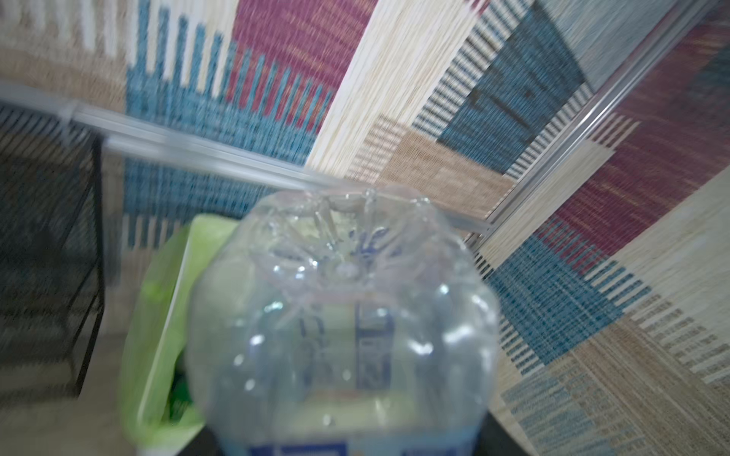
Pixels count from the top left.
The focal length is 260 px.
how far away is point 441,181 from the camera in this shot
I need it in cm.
About 52.8 centimeters from the camera.
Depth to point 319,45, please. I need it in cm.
29.8 centimeters or so.
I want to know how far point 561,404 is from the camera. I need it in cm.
It's 54.5 centimeters away.
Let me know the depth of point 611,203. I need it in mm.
It's about 517 millimeters away.
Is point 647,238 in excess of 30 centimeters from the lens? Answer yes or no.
yes
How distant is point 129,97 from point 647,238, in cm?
I get 82.4 centimeters.
